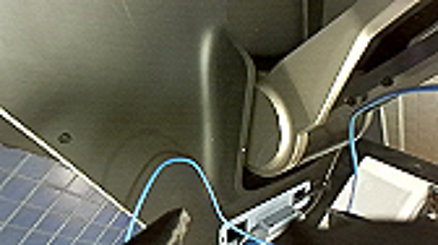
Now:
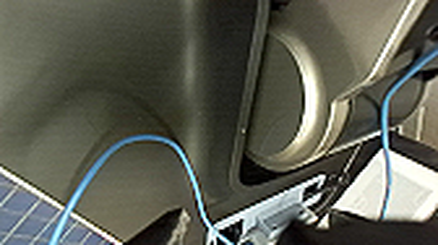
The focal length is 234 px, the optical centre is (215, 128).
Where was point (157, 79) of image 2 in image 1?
[184, 119]
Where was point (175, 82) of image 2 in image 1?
[195, 120]
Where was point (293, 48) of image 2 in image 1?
[272, 98]
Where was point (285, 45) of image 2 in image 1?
[267, 96]
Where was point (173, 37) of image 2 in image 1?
[194, 92]
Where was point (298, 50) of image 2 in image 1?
[275, 100]
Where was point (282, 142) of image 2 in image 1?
[269, 157]
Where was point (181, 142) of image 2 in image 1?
[199, 161]
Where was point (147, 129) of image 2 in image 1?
[177, 153]
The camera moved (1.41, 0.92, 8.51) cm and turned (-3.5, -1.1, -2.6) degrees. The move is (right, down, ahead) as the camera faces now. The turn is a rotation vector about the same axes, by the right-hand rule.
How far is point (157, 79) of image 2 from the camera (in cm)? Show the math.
Match in image 1: (184, 119)
Lens distortion: small
Without the rotation = (184, 119) rotated by (3.5, 1.1, 2.6) degrees = (189, 103)
Parallax in x = 189 − 157 = 32 px
Pixels from centre = 189 − 215 = -26 px
Depth = (focal length × move right − pixels from centre × move ahead) / parallax = (234 × 1.41 − (-26) × 8.51) / 32 = (329.94 − (-221.26)) / 32 = 551.2 / 32 = 17.2 cm
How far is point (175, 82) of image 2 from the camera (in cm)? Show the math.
Match in image 1: (195, 120)
Lens distortion: small
Without the rotation = (195, 120) rotated by (3.5, 1.1, 2.6) degrees = (200, 105)
Parallax in x = 200 − 175 = 25 px
Pixels from centre = 200 − 215 = -15 px
Depth = (focal length × move right − pixels from centre × move ahead) / parallax = (234 × 1.41 − (-15) × 8.51) / 25 = (329.94 − (-127.65)) / 25 = 457.59 / 25 = 18.3 cm
